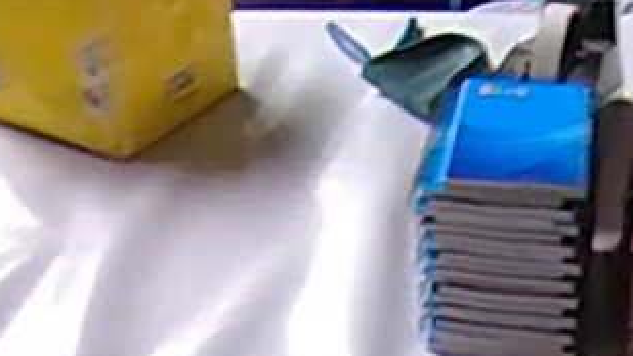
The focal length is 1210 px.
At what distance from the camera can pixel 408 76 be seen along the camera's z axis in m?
0.97

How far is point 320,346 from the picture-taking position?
715 mm

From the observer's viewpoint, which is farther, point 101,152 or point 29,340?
point 101,152

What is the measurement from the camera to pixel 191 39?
3.069 ft

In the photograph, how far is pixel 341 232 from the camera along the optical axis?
0.83m

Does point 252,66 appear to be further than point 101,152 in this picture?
Yes

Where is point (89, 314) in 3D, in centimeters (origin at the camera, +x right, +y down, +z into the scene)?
(-14.2, 8.5, 75.2)

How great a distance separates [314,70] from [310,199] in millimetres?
209

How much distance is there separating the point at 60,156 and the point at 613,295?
16.93 inches

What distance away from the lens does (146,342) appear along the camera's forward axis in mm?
725

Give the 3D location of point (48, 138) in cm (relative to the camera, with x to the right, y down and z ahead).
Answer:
(-21.0, -3.1, 94.7)

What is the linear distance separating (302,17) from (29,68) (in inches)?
12.27

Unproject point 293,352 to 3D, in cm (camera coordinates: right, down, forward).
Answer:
(-1.3, 10.4, 71.1)

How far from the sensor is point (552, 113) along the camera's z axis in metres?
0.73

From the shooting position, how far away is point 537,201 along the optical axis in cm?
66.5

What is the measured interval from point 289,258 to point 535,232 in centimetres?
19.1

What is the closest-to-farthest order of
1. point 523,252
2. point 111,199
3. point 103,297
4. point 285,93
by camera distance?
point 523,252, point 103,297, point 111,199, point 285,93

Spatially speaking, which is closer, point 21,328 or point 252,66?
point 21,328

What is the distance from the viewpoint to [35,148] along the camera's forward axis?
3.105 feet

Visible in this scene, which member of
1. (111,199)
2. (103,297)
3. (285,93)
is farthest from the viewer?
(285,93)

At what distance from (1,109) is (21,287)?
204 mm

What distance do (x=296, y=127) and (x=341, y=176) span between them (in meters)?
0.09

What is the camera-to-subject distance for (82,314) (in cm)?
75.8
